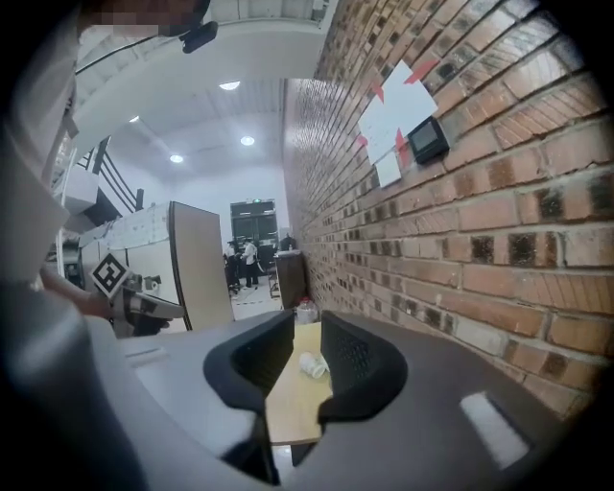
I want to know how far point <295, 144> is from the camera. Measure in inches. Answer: 81.5
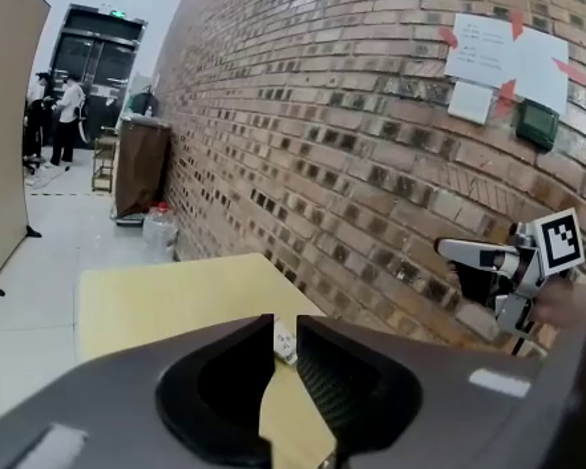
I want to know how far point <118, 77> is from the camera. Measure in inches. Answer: 101.1
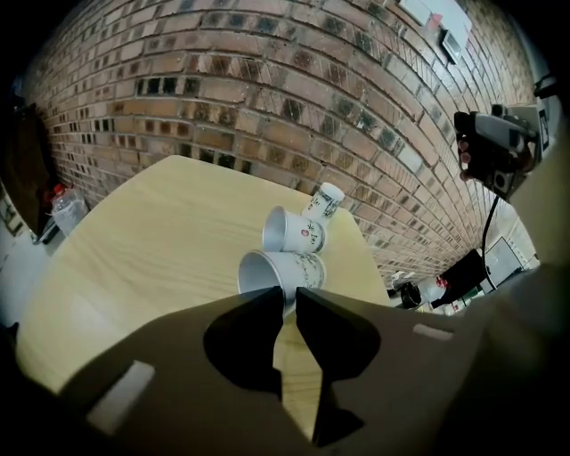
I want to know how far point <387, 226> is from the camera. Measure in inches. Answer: 20.6
